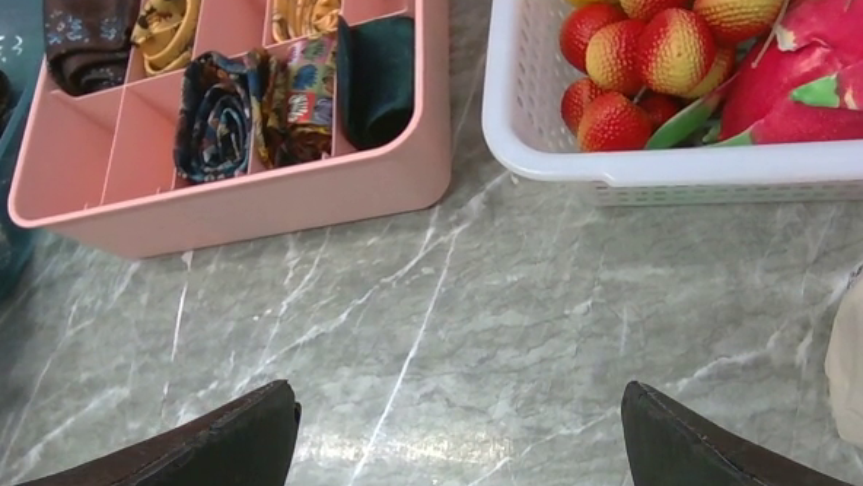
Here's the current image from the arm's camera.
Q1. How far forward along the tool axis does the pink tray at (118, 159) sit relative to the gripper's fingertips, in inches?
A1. 10.5 inches

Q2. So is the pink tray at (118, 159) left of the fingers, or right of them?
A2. left

